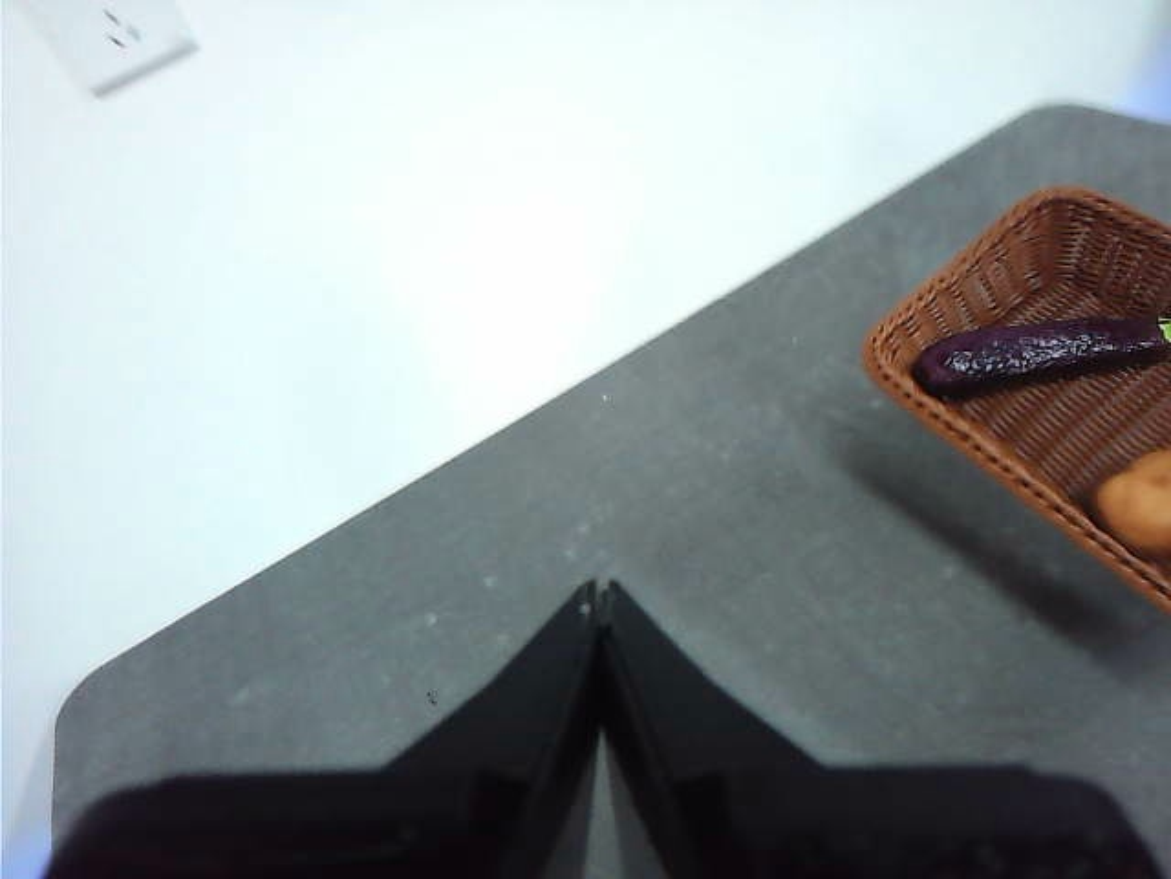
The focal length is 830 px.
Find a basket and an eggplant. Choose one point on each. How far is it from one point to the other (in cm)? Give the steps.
Basket: at (1062, 257), depth ~ 63.1 cm
Eggplant: at (1034, 354), depth ~ 57.0 cm
Gap across the image ~ 9.5 cm
Depth gap = 63.1 - 57.0 = 6.1 cm
Distance = sqrt(gap across the image**2 + depth gap**2) = sqrt(9.5**2 + 6.1**2) = 11.3 cm
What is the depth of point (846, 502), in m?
0.732
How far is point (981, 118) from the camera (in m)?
1.052
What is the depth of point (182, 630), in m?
0.863
